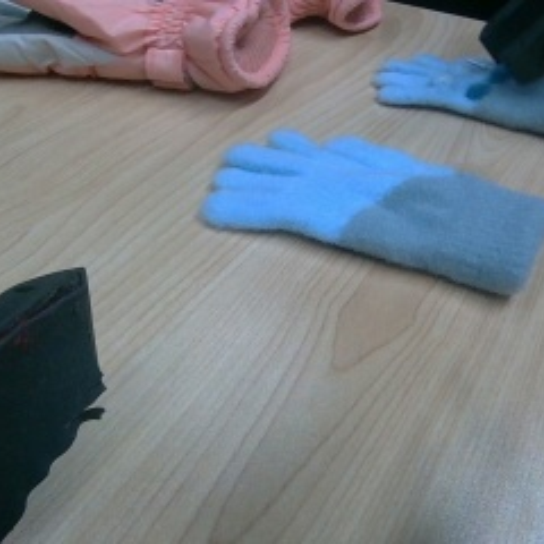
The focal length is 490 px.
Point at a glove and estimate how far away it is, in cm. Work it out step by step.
Position in the image: (347, 193)
Opposite edges: (224, 168), (541, 243)
Apparent span = √((541 − 224)² + (243 − 168)²) = 326 px
Physical span ≈ 12.7 cm
Distance from the camera = focal length × physical span / apparent span = 490 × 12.7 / 326 = 19.1 cm
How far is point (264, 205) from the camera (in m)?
0.191
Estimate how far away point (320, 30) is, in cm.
36.5
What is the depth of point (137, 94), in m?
0.278
